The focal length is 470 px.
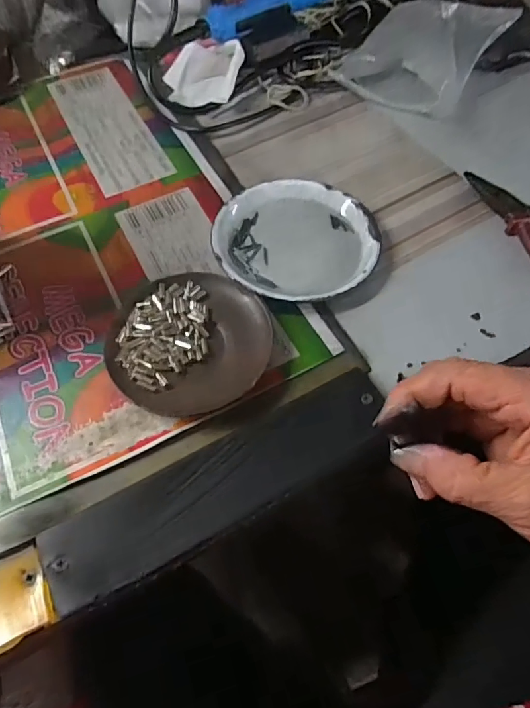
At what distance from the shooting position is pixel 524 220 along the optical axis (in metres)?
0.394

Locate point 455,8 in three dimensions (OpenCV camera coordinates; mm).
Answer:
(210, -380, 520)

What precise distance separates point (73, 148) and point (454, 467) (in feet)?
1.505

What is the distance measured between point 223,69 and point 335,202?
223 mm

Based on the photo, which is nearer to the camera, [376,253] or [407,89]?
[376,253]

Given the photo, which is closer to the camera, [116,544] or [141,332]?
[116,544]

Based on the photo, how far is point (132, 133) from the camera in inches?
18.96

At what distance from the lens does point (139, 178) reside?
1.459ft

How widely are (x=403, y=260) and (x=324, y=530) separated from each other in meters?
0.428

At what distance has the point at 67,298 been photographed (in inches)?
14.67

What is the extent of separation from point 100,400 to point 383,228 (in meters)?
0.273

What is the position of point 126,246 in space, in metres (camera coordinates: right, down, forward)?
(-0.117, -0.091, 0.400)

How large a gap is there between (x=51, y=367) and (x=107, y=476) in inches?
3.84

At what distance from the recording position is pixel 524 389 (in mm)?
191

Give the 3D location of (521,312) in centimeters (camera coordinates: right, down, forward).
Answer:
(19.6, -3.2, 36.3)

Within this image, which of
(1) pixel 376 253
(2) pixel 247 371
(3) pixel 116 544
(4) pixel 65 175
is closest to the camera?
(3) pixel 116 544

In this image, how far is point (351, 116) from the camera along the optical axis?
0.497 meters

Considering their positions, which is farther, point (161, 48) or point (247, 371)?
point (161, 48)

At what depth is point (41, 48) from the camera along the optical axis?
0.529 metres

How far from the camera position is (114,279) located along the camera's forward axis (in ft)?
1.254

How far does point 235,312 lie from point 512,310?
0.692 feet

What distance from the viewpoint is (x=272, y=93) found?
0.515m

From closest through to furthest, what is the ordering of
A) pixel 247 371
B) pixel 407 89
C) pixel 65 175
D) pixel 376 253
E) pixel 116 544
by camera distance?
1. pixel 116 544
2. pixel 247 371
3. pixel 376 253
4. pixel 65 175
5. pixel 407 89
